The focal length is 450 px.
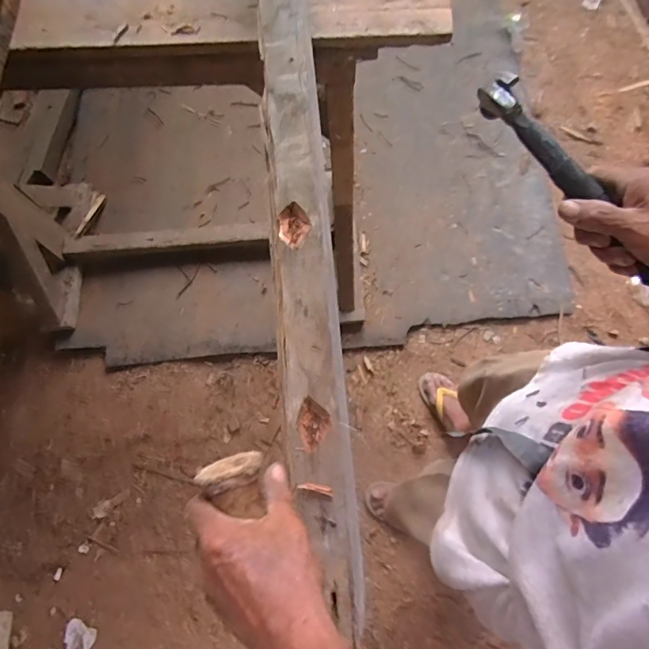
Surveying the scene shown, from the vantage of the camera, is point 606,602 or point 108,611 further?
point 108,611

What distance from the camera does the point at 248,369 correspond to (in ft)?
3.98

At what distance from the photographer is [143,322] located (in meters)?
1.23

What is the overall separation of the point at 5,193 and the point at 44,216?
112 millimetres

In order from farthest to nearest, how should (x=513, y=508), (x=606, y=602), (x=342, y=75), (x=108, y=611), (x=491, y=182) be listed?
(x=491, y=182)
(x=108, y=611)
(x=342, y=75)
(x=513, y=508)
(x=606, y=602)

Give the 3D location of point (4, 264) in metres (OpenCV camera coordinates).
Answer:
(-0.816, -0.154, 1.145)

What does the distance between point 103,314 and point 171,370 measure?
0.24 meters

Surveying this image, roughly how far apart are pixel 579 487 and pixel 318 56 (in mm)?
644

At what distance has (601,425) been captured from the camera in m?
0.30

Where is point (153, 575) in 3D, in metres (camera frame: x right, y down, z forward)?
(-0.433, 0.633, 1.170)

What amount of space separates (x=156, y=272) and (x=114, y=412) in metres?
0.40

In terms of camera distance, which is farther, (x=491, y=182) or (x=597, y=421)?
(x=491, y=182)

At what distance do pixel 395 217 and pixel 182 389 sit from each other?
79.8 cm

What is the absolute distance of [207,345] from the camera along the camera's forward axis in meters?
1.23

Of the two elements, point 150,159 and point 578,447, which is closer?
point 578,447

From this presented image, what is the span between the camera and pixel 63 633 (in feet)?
3.69

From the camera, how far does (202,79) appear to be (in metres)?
0.69

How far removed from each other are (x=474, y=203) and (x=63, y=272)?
1228mm

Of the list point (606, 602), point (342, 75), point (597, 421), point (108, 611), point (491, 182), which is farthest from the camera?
point (491, 182)

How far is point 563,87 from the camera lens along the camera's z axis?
1.42 m

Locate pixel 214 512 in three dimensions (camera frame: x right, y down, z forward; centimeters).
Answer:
(-8.4, 14.3, 35.0)

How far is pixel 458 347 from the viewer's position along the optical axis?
1284 mm

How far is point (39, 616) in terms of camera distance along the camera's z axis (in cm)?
113.1
